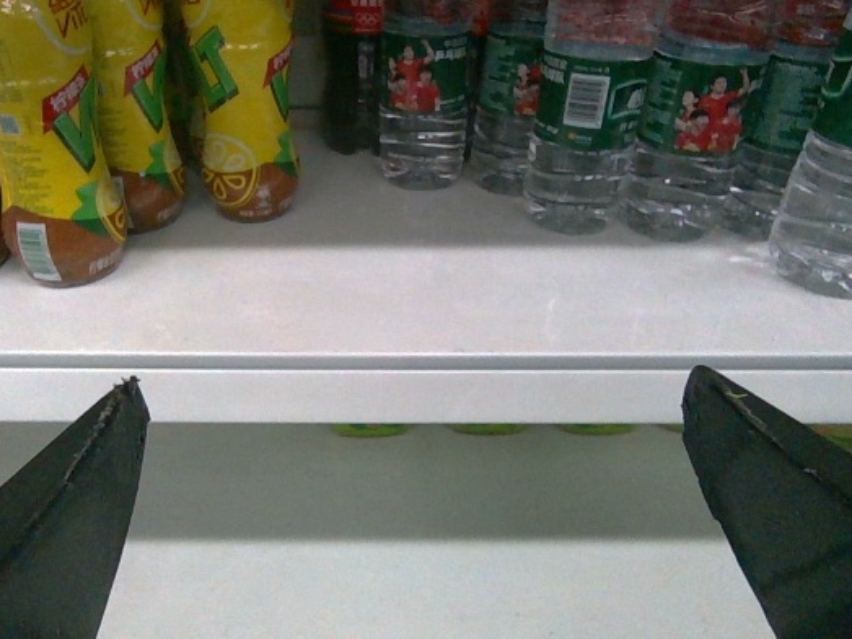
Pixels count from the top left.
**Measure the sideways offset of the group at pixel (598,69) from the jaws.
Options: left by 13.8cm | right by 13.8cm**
right by 13.8cm

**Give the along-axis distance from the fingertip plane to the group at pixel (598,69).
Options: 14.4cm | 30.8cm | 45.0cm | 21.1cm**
30.8cm

